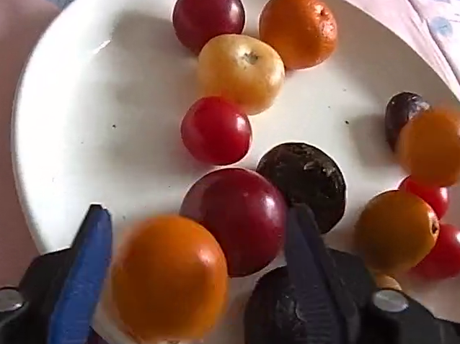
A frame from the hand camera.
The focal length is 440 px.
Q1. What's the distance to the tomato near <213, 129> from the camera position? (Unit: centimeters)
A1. 18.6 cm

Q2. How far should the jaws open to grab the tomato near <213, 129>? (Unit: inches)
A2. 1.2 in

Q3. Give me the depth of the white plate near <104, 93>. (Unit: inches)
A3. 8.2 in

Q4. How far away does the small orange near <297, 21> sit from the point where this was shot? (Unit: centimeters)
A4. 23.9 cm

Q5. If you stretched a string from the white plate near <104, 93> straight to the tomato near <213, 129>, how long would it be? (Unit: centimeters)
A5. 5.7 cm

